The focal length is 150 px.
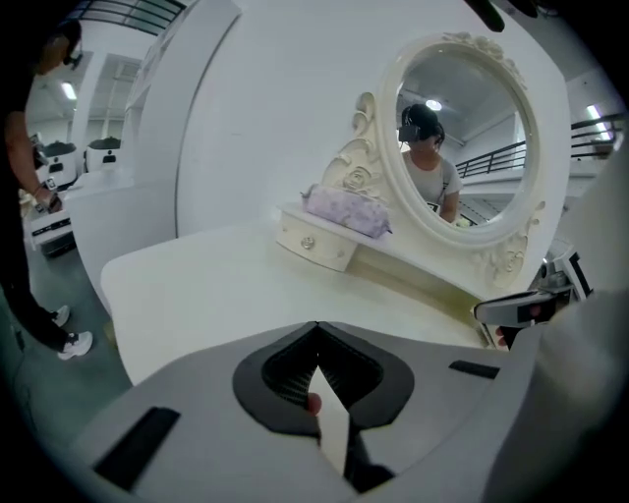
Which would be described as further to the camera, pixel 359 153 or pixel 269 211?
pixel 269 211

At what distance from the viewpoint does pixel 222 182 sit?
0.496m

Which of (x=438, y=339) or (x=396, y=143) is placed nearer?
(x=438, y=339)

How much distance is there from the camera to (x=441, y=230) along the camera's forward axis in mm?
290

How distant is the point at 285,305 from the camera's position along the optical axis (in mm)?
186

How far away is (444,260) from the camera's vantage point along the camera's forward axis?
12.43 inches

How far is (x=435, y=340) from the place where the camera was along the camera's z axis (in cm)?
19.2

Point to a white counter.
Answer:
[118, 227]

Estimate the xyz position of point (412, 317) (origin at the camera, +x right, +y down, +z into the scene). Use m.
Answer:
(0.178, 0.126, 0.234)

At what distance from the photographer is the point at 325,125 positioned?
1.015 ft

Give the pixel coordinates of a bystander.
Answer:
(21, 178)

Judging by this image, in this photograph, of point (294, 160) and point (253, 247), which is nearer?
point (253, 247)

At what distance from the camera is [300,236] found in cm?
29.2

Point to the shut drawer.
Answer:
(315, 245)

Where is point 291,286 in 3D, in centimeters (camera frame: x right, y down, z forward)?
(-3.8, 5.5, 22.1)

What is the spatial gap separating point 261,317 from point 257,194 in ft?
1.369

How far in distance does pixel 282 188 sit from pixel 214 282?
329mm

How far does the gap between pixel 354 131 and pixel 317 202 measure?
0.717 ft

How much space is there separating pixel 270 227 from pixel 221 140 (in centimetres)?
44.2

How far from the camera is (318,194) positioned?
261 millimetres
